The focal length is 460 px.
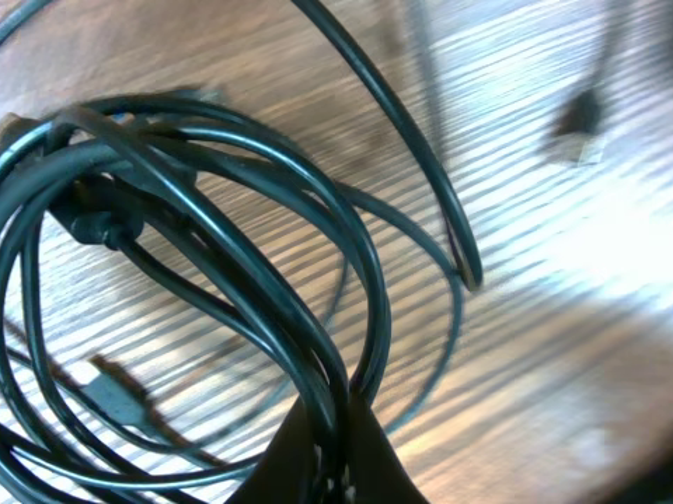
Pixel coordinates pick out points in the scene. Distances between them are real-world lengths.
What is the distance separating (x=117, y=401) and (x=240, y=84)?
0.426ft

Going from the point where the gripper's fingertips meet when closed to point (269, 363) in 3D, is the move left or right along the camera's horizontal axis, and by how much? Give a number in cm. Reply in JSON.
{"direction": "left", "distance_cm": 2.7}

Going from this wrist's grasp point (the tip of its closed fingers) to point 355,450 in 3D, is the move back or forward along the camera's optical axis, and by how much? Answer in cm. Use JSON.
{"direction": "back", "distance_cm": 2.8}

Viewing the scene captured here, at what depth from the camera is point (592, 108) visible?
20.6 cm

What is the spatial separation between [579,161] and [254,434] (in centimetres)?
19.1

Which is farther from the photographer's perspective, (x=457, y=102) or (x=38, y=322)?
(x=457, y=102)

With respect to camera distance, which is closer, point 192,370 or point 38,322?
point 38,322

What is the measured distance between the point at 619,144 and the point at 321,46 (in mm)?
148

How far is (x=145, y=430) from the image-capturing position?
18.1 centimetres

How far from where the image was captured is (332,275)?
0.621 feet

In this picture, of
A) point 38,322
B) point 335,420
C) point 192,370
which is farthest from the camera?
point 192,370

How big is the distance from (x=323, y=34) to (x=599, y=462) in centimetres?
26.8

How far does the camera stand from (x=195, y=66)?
160 millimetres

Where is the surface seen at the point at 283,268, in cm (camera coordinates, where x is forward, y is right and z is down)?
(18.3, -2.1, 0.6)

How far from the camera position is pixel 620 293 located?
0.233 metres

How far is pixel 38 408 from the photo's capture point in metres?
0.167

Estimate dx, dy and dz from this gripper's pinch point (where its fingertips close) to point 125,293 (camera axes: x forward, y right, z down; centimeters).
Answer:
(7.4, -7.8, -1.9)

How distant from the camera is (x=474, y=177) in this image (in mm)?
197

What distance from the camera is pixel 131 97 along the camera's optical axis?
6.02 inches

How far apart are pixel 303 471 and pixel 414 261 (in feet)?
0.471

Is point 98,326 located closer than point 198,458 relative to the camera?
Yes

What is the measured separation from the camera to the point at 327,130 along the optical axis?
17.6 cm

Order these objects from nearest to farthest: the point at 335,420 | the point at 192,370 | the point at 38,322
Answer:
1. the point at 335,420
2. the point at 38,322
3. the point at 192,370

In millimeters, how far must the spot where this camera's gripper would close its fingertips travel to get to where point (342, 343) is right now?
102

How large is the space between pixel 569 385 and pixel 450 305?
0.089 m

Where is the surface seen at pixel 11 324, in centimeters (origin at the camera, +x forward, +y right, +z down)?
(16.0, -11.5, 2.6)

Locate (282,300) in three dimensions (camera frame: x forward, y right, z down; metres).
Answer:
(0.086, -0.010, 0.009)
